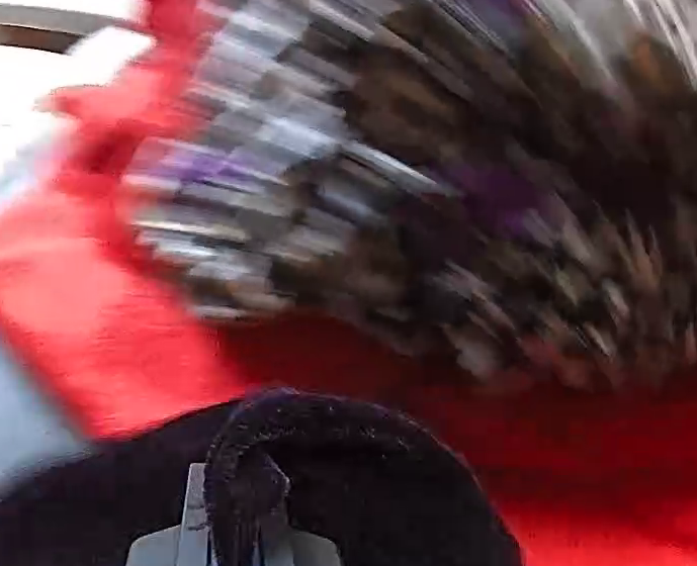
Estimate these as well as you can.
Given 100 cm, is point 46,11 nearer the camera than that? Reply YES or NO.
YES.

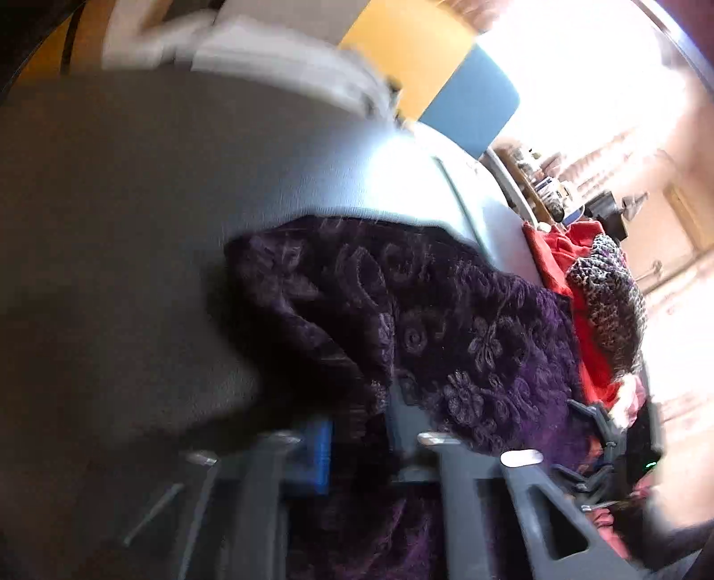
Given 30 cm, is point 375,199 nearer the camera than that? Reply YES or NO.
YES.

